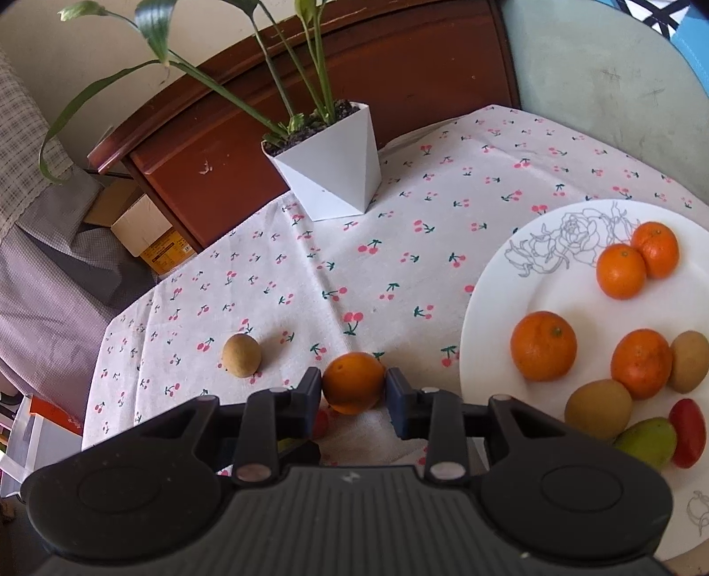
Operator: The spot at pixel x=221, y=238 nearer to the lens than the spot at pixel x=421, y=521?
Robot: No
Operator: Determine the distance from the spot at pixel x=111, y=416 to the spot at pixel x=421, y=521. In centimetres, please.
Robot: 31.5 centimeters
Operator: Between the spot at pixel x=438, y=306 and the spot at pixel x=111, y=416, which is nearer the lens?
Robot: The spot at pixel x=438, y=306
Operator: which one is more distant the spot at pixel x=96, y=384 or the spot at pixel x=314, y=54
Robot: The spot at pixel x=96, y=384
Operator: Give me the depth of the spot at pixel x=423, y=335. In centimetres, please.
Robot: 18.2 centimeters
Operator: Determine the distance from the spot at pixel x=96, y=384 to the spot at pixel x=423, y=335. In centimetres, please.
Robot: 34.5 centimeters
